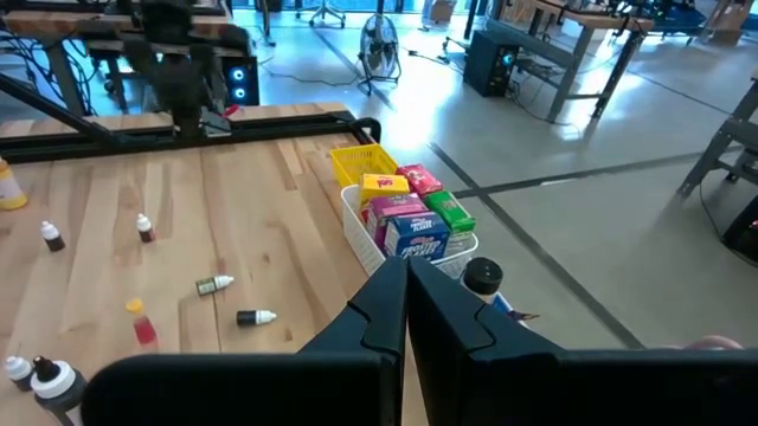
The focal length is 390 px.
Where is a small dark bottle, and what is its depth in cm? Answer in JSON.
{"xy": [51, 236], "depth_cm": 54.0}
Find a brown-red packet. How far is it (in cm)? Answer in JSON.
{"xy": [424, 184], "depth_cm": 57.3}
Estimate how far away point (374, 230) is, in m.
0.53
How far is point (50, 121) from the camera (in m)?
0.81
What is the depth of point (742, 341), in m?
1.65
